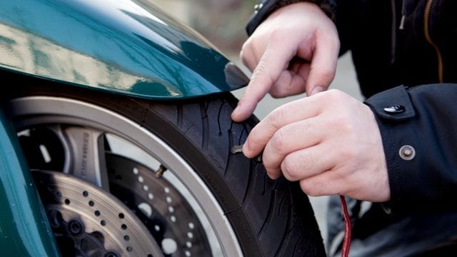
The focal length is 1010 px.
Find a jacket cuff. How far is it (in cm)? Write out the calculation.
Location: (398, 144)
Endpoints: (392, 88), (405, 208)
Size in pixels = sqrt((405 - 392)^2 + (208 - 88)^2) = 121 px
Real size ≈ 12.5 cm
Distance from the camera = focal length * real size / size in pixels = 1010 * 12.5 / 121 = 104.3 cm
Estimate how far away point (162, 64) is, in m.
1.08
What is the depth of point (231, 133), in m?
1.10
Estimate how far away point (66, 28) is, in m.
1.06
